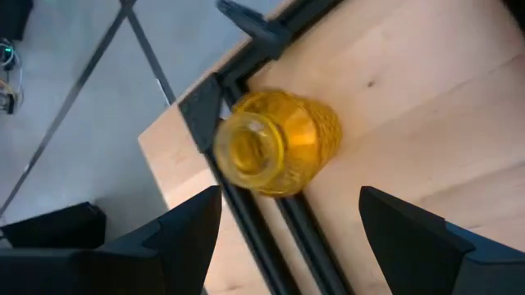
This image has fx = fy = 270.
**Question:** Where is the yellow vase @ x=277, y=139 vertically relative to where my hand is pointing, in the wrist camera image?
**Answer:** up: 10 millimetres

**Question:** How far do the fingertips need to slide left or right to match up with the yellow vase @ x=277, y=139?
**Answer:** left: 3 millimetres

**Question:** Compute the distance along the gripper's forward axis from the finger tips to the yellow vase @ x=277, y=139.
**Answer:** approx. 46 millimetres

